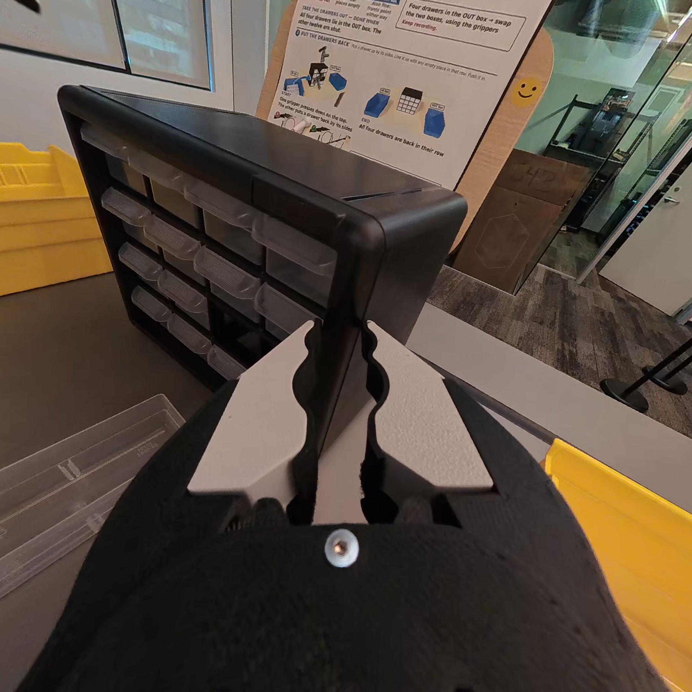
Question: Distance of the cabinet at (223, 141) from camera < 0.11 m? Write 1 for yes and 0 for no.
Answer: 0

Question: How far does the camera sit from the spot at (75, 509)? A rough figure will do.
Answer: 0.20 m

Question: How far is the spot at (543, 691) from me, looking through this camera? A rough figure will do.
Answer: 0.04 m

